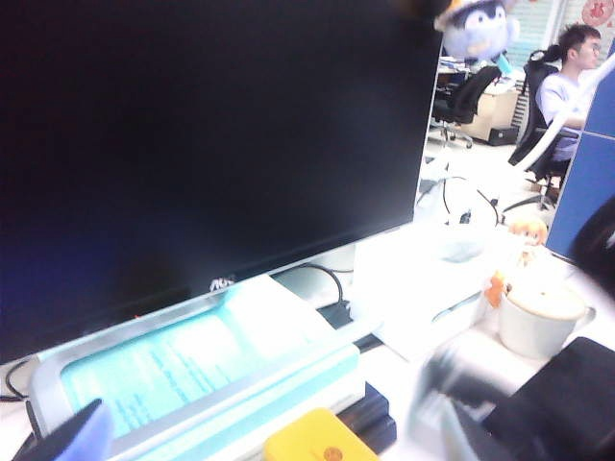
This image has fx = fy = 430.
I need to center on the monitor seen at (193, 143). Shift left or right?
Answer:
left
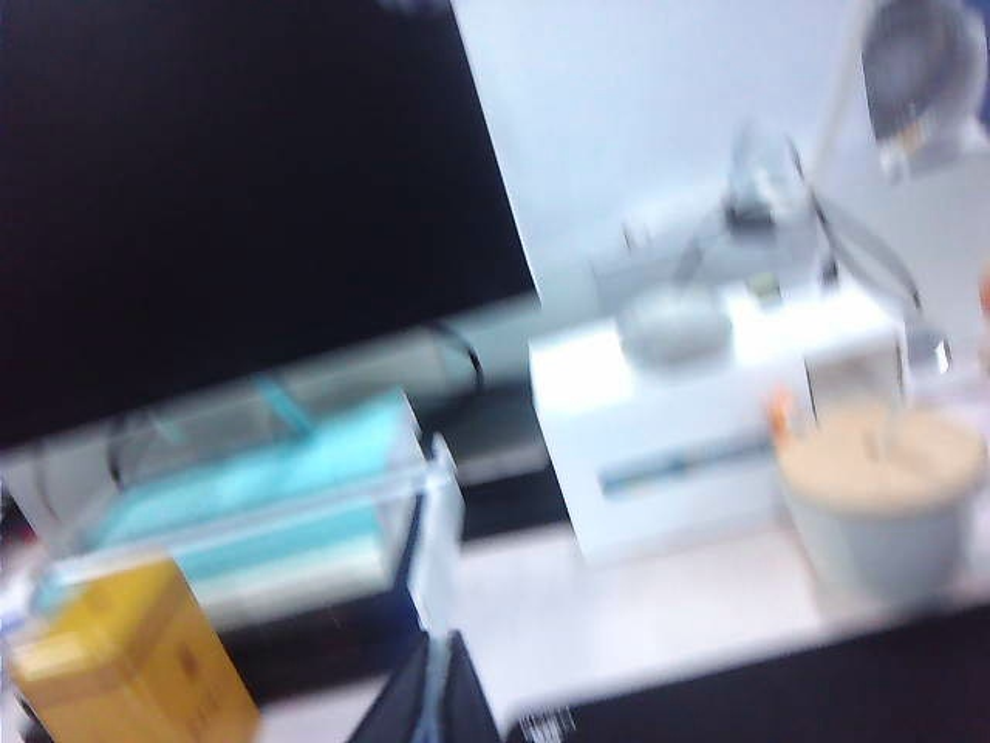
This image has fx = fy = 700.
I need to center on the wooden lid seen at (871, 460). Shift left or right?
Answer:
right
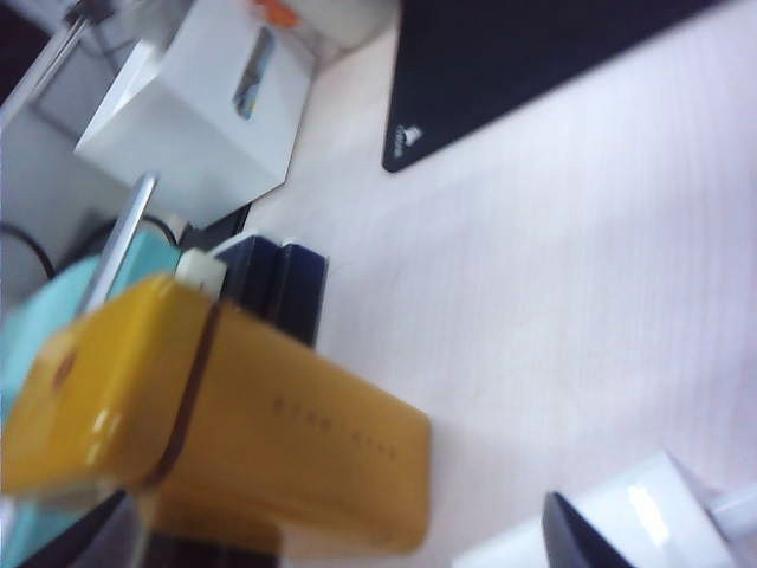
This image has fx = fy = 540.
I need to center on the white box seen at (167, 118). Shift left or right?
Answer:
left
